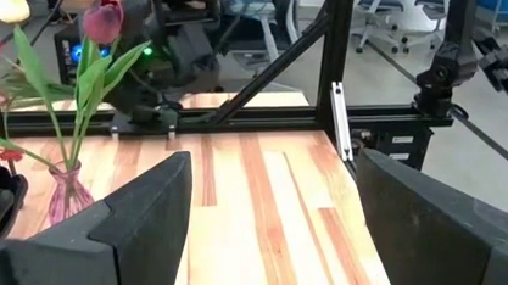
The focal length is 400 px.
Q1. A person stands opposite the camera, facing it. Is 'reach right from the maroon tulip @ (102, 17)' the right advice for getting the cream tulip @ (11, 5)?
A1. yes

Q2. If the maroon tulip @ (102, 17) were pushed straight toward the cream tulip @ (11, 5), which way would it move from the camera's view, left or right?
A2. left

